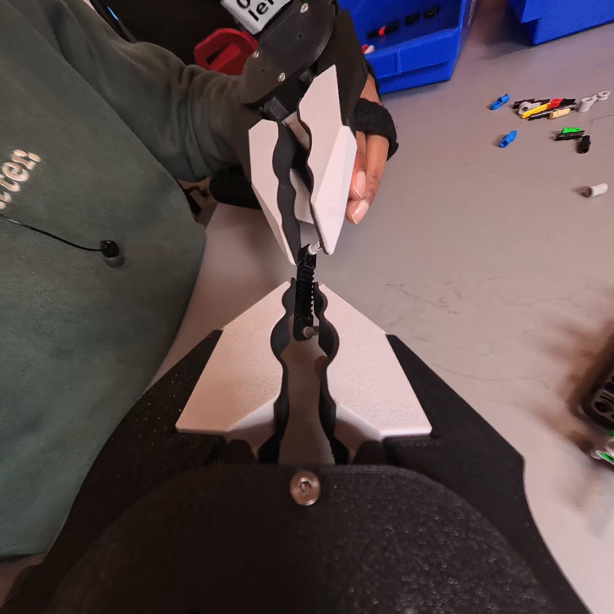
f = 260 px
The spot at pixel column 374, row 201 lies at roughly 10.0 inches from the camera.
The distance from the camera to the spot at pixel column 556, row 294 is 6.1 inches.
In the real scene, the spot at pixel column 556, row 294 and the spot at pixel column 268, row 253 are separated by 8.9 inches, point to point.
The distance from the spot at pixel column 374, row 201 to the spot at pixel column 104, row 348 is 10.6 inches.
Between the spot at pixel column 104, row 348 and the spot at pixel column 423, row 77, the nearer to the camera turns out to be the spot at pixel column 104, row 348.
The nearer to the camera, of the spot at pixel column 166, row 162 and the spot at pixel column 475, row 173, is the spot at pixel column 475, row 173.
